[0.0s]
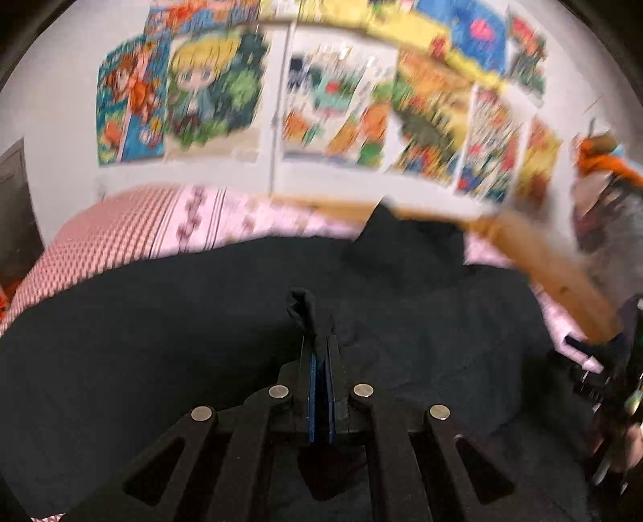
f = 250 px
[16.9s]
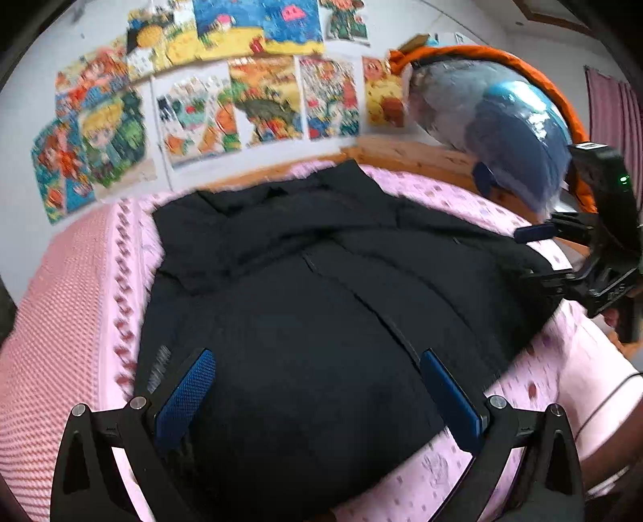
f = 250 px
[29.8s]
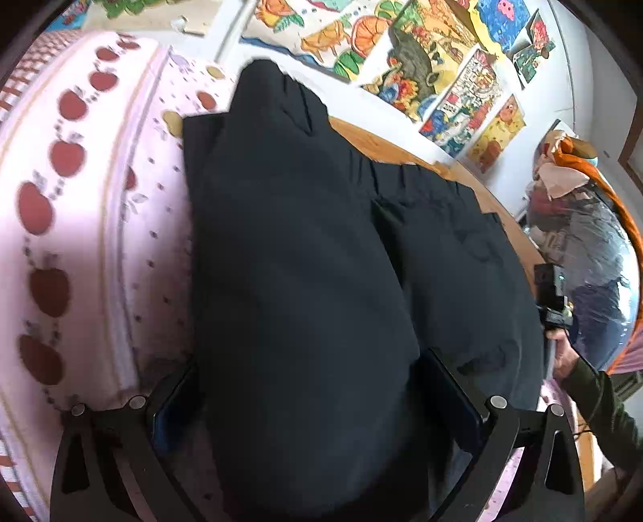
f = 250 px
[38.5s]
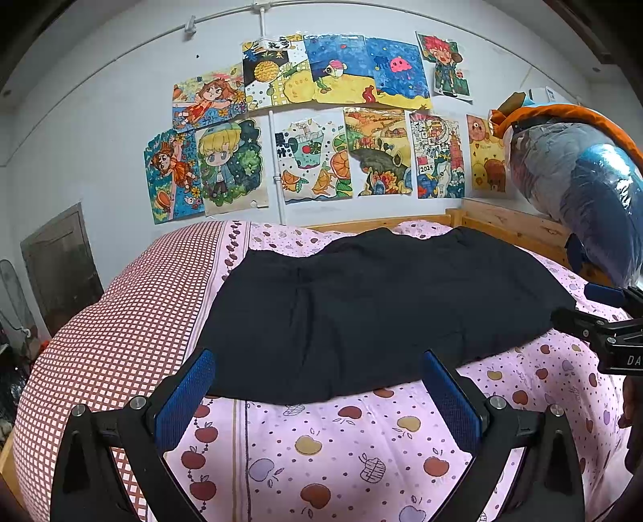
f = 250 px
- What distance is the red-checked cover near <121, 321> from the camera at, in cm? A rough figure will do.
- 26 cm
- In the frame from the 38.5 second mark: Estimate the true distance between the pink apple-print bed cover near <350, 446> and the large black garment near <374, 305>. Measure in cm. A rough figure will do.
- 13 cm
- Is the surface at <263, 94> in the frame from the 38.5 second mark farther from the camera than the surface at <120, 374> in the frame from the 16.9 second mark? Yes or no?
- yes
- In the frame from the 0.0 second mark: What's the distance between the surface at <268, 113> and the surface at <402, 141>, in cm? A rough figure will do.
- 36 cm
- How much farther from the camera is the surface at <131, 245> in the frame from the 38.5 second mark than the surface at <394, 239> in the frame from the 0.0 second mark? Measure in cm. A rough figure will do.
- 51 cm
